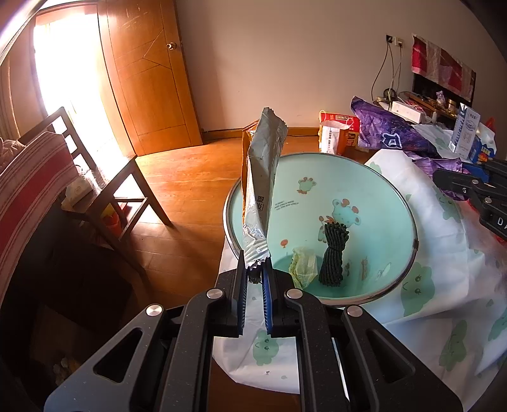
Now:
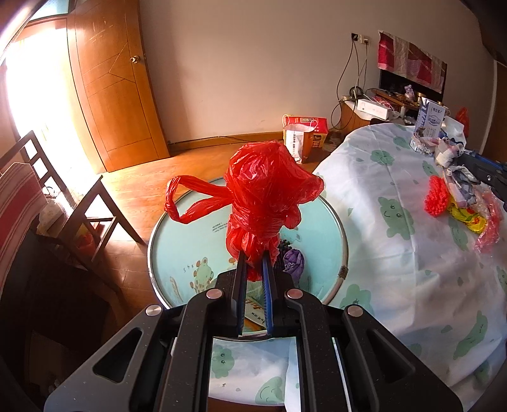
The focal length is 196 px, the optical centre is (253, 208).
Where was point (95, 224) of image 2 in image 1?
[122, 205]
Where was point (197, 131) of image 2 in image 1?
[232, 121]
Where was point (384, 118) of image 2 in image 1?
[417, 122]
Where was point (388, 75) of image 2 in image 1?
[421, 80]
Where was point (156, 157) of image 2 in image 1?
[188, 144]
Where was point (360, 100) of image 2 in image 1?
[394, 102]
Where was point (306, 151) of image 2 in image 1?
[340, 148]
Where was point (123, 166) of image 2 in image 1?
[153, 151]
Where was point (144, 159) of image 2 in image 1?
[177, 145]
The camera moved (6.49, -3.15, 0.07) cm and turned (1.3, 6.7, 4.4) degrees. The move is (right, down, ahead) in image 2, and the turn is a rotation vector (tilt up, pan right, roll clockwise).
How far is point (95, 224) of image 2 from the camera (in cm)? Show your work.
Same point in image 1: (122, 205)
Lens distortion: too large to triangulate
Depth by eye: about 101.0 cm
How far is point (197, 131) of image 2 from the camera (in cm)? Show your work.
Same point in image 1: (232, 121)
Lens distortion: too large to triangulate
Depth by eye: about 162.1 cm
